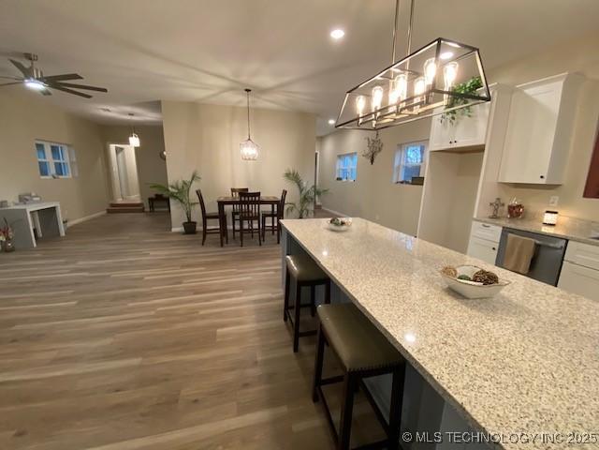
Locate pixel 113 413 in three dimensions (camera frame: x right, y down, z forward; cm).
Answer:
(-107, 109, 147)

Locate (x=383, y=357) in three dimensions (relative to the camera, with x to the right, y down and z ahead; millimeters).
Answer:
(350, 553, 1064)

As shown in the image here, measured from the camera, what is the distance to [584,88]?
2461mm

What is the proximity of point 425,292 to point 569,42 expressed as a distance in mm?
3344

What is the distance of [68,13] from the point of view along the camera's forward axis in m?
2.27

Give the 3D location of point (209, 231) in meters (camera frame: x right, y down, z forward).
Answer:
(-1.77, 0.12, 5.01)

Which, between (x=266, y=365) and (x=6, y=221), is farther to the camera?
(x=6, y=221)

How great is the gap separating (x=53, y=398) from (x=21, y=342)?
86 centimetres

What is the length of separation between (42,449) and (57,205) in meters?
5.28

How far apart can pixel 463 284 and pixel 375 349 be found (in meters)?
0.46

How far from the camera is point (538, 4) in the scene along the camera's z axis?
204 cm

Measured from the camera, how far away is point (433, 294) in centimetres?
113

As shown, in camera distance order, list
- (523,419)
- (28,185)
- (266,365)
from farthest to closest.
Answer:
(28,185) → (266,365) → (523,419)

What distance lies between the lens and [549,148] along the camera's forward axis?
2.54 m

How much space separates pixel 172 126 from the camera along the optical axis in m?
5.18

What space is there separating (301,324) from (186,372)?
100cm

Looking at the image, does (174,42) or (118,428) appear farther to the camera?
(174,42)

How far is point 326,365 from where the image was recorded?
1.88 meters

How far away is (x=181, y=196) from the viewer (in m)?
5.32

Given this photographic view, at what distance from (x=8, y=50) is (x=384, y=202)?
6183mm

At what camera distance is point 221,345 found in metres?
2.04

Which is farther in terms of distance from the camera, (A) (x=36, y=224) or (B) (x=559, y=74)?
(A) (x=36, y=224)

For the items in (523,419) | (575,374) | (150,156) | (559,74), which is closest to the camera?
(523,419)
